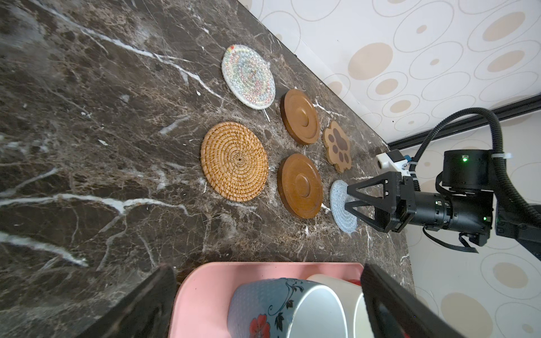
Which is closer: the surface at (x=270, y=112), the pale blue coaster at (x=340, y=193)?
surface at (x=270, y=112)
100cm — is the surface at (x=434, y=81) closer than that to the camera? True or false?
true
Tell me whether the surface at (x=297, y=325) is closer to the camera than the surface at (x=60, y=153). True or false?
false
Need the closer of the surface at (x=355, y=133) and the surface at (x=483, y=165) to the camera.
surface at (x=483, y=165)
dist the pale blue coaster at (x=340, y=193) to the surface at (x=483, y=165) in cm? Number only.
21.6
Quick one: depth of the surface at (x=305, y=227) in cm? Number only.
32.8
